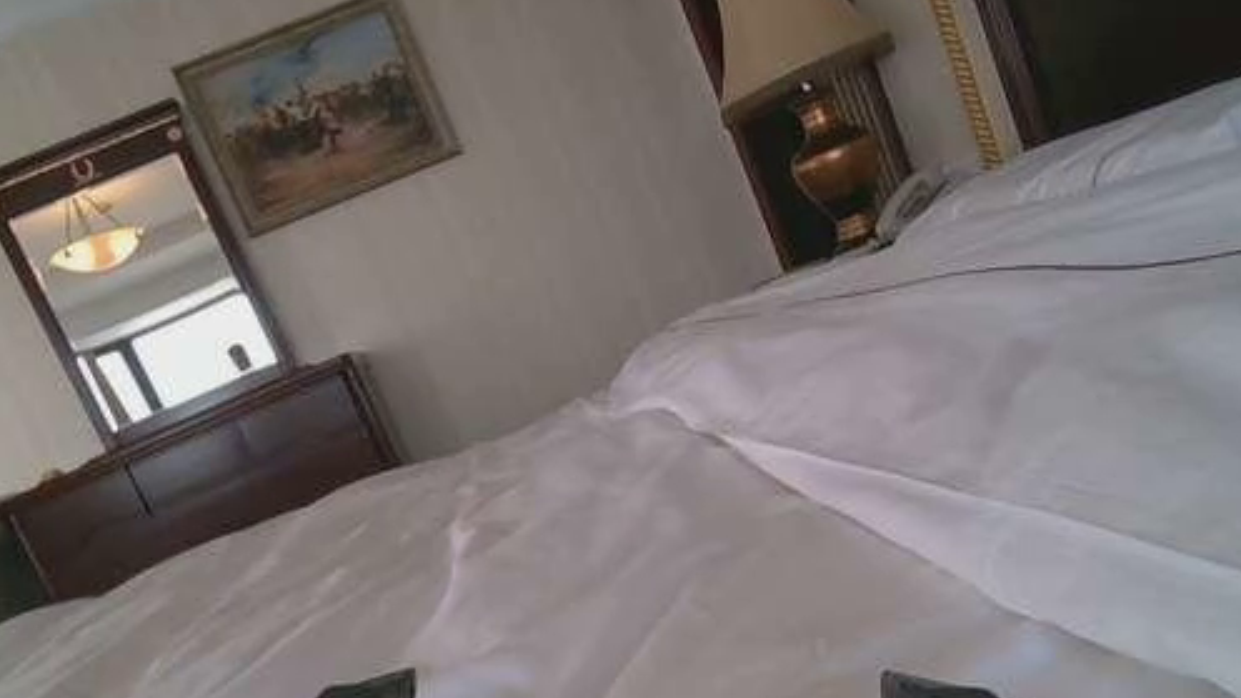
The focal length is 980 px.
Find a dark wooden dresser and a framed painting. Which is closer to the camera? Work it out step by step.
Dark wooden dresser: at (261, 456), depth ≈ 297.1 cm
Framed painting: at (319, 108), depth ≈ 329.5 cm
Compare the depths: 297.1 < 329.5
Closer to the camera: dark wooden dresser
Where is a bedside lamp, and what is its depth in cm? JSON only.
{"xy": [791, 31], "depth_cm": 218.0}
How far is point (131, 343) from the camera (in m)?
3.264
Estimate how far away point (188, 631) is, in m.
0.928
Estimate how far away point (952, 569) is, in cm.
37.3
